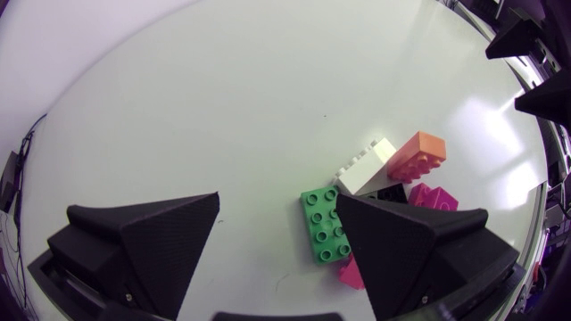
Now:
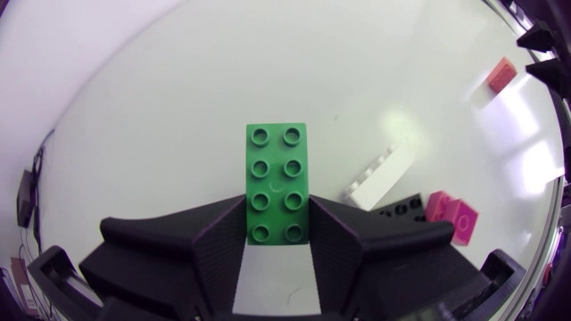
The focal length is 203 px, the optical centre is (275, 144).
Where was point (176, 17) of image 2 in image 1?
[178, 19]
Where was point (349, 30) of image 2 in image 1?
[339, 43]
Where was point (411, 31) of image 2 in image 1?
[396, 47]
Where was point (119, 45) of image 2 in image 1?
[120, 40]
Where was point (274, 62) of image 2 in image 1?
[269, 66]
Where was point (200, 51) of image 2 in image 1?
[201, 51]
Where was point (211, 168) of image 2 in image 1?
[205, 154]
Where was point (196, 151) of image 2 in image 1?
[192, 139]
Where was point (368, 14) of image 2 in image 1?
[357, 31]
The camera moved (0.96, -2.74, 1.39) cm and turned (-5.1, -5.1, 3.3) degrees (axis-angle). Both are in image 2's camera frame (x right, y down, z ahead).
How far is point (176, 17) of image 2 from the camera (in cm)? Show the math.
Match in image 1: (178, 19)
Lens distortion: too large to triangulate
Depth ≈ 32.6 cm
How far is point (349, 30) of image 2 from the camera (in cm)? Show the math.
Match in image 1: (339, 43)
Lens distortion: too large to triangulate
Depth ≈ 23.8 cm
